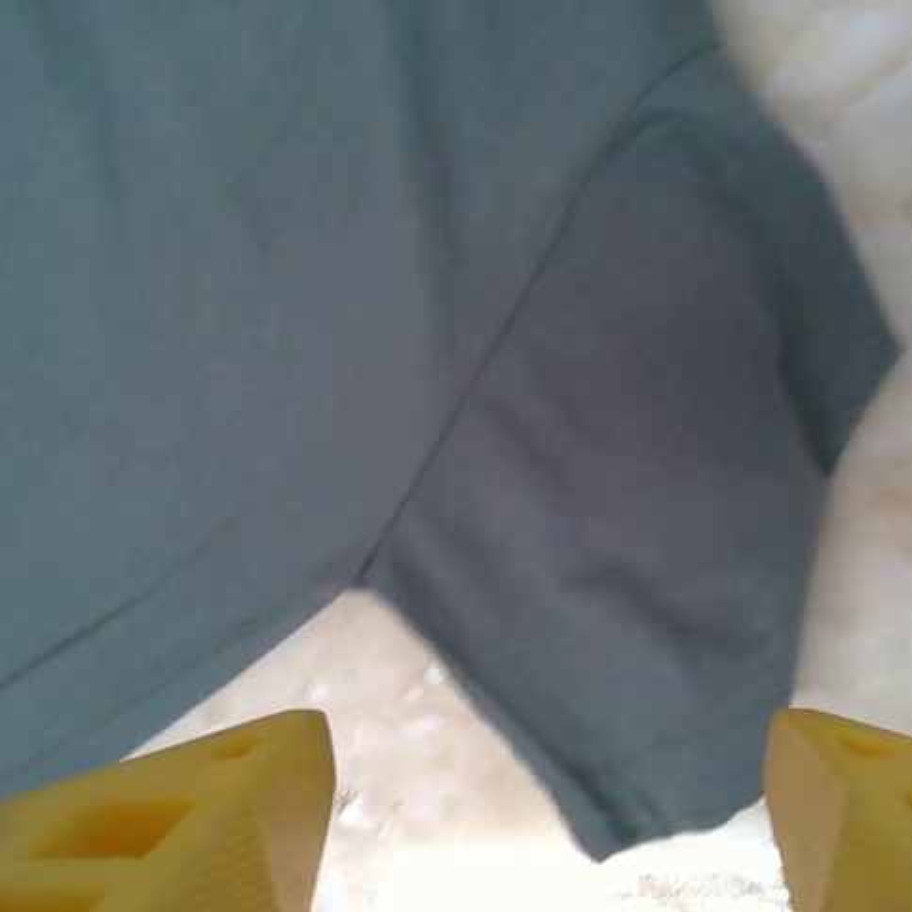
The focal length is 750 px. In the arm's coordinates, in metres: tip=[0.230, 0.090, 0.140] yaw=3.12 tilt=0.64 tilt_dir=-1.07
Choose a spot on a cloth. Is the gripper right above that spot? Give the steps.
Cloth: at (272, 303)
Where the gripper would land: (705, 625)
Offset right in the picture ≈ -0.153 m
Offset up in the picture ≈ 0.111 m
Picture right, in the arm's axes = (cos(yaw), sin(yaw)) = (cos(3.12), sin(3.12)) = (-1.000, 0.022)
Picture up, in the arm's axes = (-sin(yaw), cos(yaw)) = (-0.022, -1.000)
Move = offset right × picture right + offset up × picture up = -0.153 × (-1.000, 0.022) + 0.111 × (-0.022, -1.000) = (0.151, -0.114) m
New position = tip + move = (0.230, 0.090) + (0.151, -0.114) = (0.381, -0.024) m
Distance to move = √(0.151² + (-0.114)²) = 0.189 m
Lined up (within 0.02 m)? 0.189 ≥ 0.02, so no
